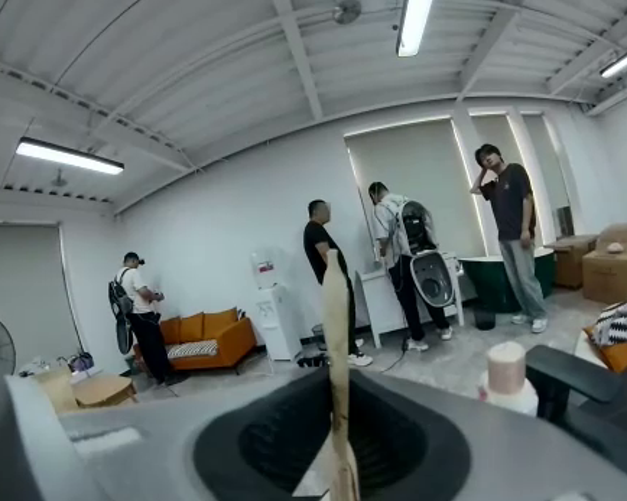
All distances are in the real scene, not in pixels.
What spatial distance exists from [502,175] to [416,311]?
147.1 centimetres

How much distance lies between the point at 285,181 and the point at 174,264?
6.872ft

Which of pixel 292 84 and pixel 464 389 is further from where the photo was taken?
pixel 292 84

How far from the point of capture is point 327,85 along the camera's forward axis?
7.065 feet

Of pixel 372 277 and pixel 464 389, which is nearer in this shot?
pixel 464 389

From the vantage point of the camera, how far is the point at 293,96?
2244mm

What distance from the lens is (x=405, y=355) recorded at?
1765 mm

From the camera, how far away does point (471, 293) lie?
7.177 ft

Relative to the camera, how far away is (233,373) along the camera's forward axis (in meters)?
2.305

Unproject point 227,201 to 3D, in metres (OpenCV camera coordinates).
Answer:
(-1.187, -0.677, 2.931)

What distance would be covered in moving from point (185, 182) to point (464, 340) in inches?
160.49

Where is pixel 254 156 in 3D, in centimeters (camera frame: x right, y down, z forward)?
(-81.0, -127.6, 285.8)

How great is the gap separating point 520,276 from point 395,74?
2.520 m

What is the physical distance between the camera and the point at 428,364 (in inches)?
59.78

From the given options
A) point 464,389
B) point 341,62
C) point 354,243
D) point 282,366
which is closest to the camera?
point 464,389

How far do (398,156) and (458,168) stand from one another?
0.855m

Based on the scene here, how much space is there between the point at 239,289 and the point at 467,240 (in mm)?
3123

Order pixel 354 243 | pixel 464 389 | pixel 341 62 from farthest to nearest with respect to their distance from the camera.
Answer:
pixel 354 243 → pixel 341 62 → pixel 464 389

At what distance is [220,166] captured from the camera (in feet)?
9.692

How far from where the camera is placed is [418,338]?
1841 mm

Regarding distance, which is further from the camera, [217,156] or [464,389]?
[217,156]

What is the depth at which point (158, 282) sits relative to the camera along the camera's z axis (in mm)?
3148

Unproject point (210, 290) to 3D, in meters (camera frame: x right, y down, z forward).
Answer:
(-1.478, 0.561, 2.978)
